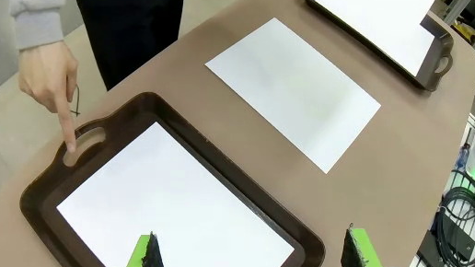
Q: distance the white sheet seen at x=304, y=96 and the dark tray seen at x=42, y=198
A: 48.7cm
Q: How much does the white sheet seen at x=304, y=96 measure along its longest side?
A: 29.3cm
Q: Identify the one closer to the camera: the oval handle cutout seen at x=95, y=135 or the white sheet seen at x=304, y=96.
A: the oval handle cutout
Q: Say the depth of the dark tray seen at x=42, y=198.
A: 44.1cm
